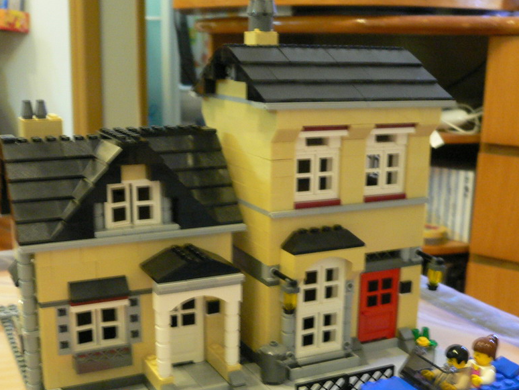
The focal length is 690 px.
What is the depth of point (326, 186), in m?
0.388
